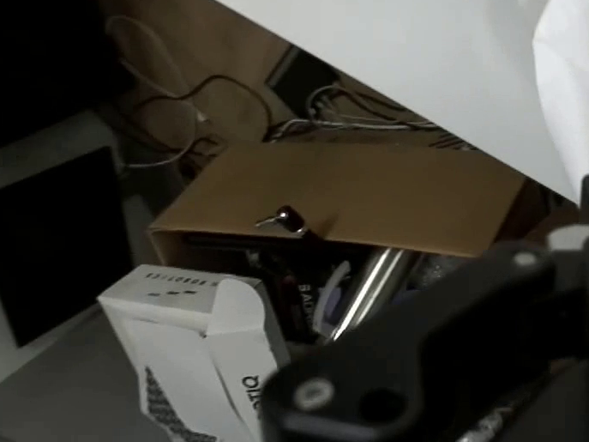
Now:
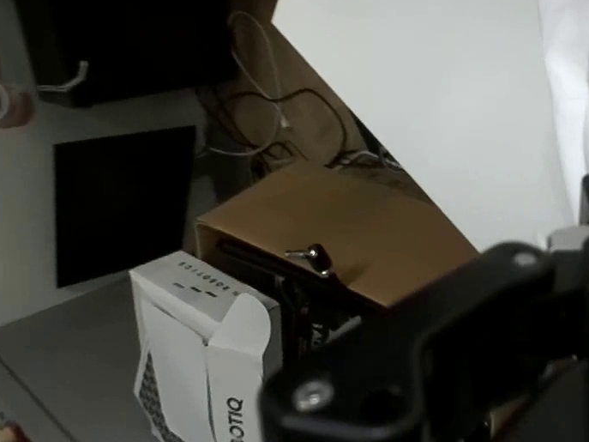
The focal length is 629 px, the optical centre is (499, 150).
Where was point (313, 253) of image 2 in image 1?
[283, 215]
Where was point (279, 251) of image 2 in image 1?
[246, 226]
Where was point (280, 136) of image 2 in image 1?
[201, 131]
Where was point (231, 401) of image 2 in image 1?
[246, 380]
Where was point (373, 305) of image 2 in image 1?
[355, 248]
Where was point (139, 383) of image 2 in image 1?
[145, 400]
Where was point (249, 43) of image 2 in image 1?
[135, 45]
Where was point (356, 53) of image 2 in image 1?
out of view
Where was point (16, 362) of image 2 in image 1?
[5, 429]
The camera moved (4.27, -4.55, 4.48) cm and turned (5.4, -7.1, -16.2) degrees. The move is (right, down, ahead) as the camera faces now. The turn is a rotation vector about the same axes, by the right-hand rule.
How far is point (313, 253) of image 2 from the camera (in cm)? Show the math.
Match in image 1: (283, 215)
Lens distortion: small
With the camera's turn undone = (283, 215) rotated by (-5.4, 7.1, 16.2) degrees = (347, 221)
Parallax in x = 347 - 313 = 34 px
Pixels from centre = 347 - 499 = -152 px
Depth = (focal length * move right - pixels from centre * move ahead) / parallax = (629 * 4.27 - (-152) * 4.48) / 34 = (2685.83 - (-680.96)) / 34 = 3366.79 / 34 = 99.0 cm
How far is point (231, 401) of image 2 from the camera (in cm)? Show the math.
Match in image 1: (246, 380)
Lens distortion: small
With the camera's turn undone = (246, 380) rotated by (-5.4, 7.1, 16.2) degrees = (264, 367)
Parallax in y = 367 - 401 = -34 px
Pixels from centre = 367 - 150 = 217 px
Depth = (focal length * move down - pixels from centre * move ahead) / parallax = (629 * (-4.55) - 217 * 4.48) / (-34) = (-2861.95 - 972.16) / (-34) = -3834.11 / (-34) = 112.8 cm
